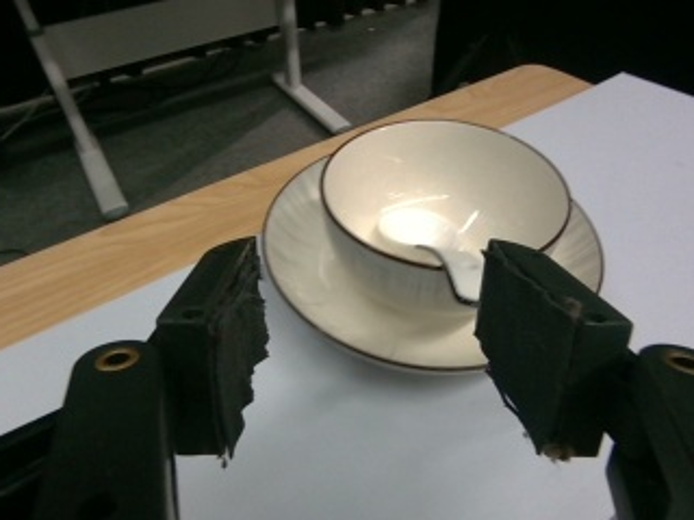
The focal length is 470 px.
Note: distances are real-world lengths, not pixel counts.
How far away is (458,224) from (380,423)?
0.117 m

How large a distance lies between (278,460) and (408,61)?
78.42 inches

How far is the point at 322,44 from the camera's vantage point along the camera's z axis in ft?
6.867

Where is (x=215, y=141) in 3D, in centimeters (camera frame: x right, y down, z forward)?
(-43.6, -39.2, 154.6)

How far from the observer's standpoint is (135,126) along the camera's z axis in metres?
1.618

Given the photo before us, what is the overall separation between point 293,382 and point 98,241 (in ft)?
0.644

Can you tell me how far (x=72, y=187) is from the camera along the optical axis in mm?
1392

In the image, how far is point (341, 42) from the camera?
2.103 meters

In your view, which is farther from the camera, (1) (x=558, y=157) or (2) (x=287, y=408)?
(1) (x=558, y=157)

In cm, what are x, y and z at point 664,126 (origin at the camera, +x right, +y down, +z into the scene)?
(25.9, -10.9, 39.3)

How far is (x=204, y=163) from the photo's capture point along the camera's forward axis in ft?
4.776

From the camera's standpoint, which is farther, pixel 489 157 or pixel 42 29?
pixel 42 29

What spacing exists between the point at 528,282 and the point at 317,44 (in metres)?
2.235

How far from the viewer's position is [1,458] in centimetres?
5.9

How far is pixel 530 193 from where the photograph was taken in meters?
0.237

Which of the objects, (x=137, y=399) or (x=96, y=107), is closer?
(x=137, y=399)

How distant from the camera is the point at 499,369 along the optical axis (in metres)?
0.097
